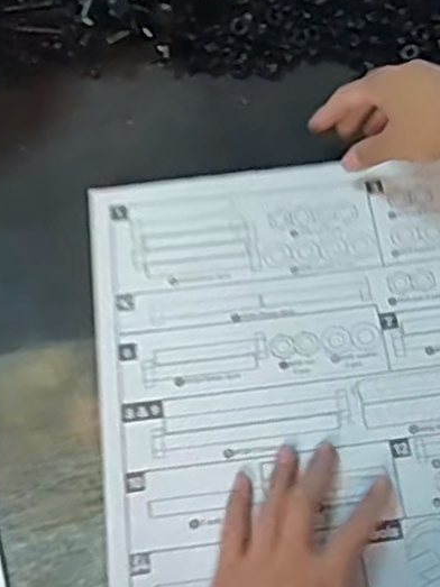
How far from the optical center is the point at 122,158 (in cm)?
64.1

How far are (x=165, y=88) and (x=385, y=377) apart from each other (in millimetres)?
317

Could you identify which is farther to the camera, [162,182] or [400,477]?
[162,182]

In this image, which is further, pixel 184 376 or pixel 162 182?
pixel 162 182

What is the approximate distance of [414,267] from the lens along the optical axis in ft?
1.808

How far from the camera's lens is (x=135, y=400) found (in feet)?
1.720

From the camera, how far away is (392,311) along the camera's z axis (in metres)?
0.540

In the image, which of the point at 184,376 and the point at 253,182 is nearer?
the point at 184,376

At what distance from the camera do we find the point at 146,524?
1.621 feet

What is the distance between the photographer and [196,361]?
1.751 ft

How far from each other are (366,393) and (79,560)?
0.698ft

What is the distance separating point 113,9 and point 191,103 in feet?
0.327

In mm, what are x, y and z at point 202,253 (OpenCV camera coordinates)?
(-12, -30, 563)

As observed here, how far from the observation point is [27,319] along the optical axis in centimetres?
57.8

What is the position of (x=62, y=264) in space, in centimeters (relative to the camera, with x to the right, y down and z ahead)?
(-12.2, -2.4, 60.1)

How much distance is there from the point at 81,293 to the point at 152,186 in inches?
3.83

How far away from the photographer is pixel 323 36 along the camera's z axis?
2.139 feet

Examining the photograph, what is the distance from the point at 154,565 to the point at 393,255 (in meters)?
0.266

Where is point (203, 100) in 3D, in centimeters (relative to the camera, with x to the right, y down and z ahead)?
(-1.4, -16.7, 65.7)

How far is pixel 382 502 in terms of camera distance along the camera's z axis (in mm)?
473

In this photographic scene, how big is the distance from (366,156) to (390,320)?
11.7cm
